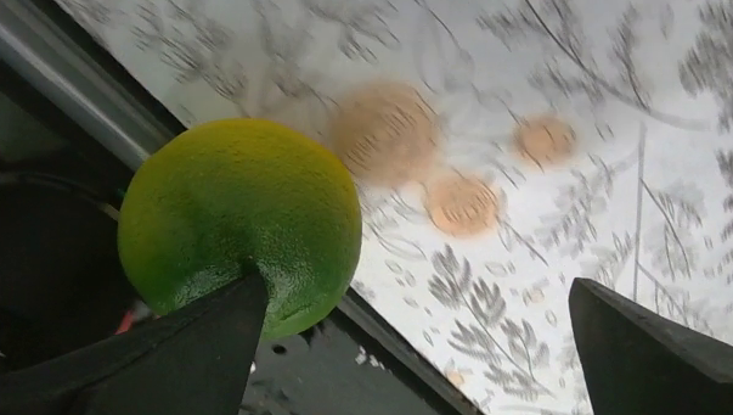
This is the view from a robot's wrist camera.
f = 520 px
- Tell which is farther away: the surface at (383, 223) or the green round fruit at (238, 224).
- The surface at (383, 223).
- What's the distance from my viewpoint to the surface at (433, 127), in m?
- 0.180 m.
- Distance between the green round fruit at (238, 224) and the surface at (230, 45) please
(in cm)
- 6.3 cm.
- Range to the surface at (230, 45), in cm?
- 17.2 cm.
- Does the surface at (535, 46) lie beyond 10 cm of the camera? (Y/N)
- Y.
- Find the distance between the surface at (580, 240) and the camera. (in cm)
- 20.1 cm.
